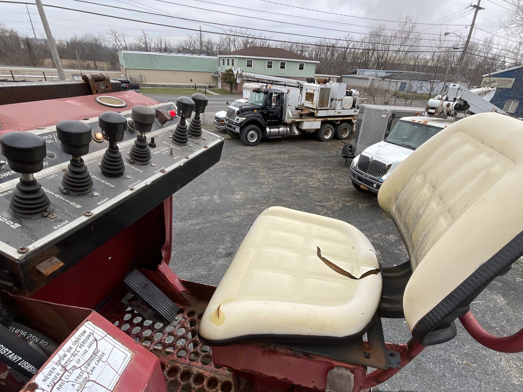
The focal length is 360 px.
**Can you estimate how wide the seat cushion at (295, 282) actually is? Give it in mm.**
About 439 mm.

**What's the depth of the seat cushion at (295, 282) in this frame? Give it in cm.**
90.3 cm.

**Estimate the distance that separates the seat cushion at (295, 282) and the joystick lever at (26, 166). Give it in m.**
Approximately 0.611 m.

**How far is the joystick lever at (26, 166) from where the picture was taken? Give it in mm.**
584 mm from the camera.

